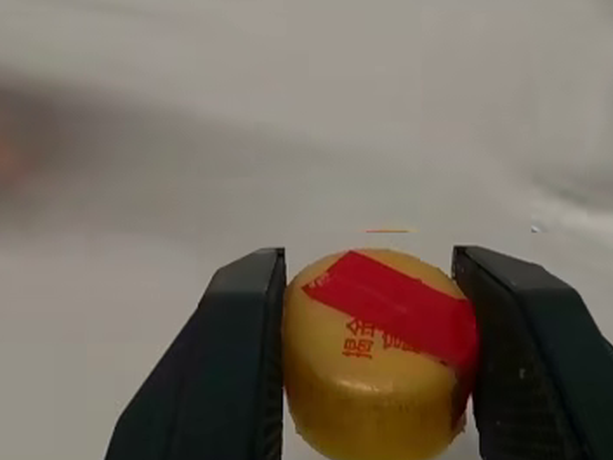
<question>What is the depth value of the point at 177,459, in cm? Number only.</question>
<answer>6.3</answer>
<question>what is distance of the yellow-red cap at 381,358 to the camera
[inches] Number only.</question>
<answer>3.2</answer>
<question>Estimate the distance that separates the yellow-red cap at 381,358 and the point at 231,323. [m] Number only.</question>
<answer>0.019</answer>
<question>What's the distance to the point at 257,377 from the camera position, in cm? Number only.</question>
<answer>6.9</answer>
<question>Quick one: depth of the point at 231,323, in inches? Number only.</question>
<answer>3.0</answer>
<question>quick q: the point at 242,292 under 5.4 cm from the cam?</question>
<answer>Nope</answer>
